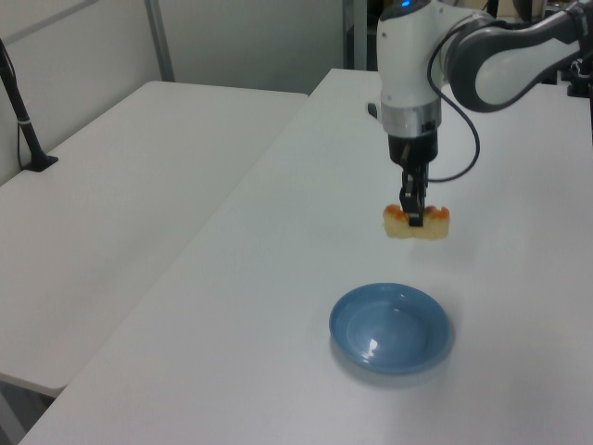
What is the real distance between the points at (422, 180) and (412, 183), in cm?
2.5
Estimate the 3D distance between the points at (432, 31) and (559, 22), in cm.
15.3
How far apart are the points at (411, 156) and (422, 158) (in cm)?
1.7
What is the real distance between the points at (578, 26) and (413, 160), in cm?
27.9
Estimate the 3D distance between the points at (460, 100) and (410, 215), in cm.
25.1
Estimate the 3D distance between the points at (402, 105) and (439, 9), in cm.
13.3
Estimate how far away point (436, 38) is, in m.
0.761
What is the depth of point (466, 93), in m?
0.712
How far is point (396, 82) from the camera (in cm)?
78.5
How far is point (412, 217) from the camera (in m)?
0.936
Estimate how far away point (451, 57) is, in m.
0.733
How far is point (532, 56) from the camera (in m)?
0.684
